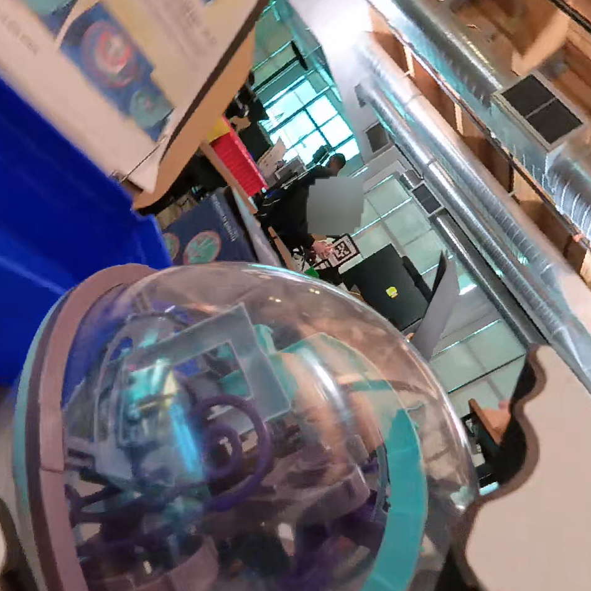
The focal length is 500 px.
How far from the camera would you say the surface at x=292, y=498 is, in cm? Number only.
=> 12.1
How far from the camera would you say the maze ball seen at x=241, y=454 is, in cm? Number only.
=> 12.2
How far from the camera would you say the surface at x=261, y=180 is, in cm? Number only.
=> 254.9
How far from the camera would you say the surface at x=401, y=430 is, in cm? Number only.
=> 14.3
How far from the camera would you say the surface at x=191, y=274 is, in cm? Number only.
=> 16.0
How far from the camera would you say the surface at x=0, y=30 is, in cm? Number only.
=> 37.5
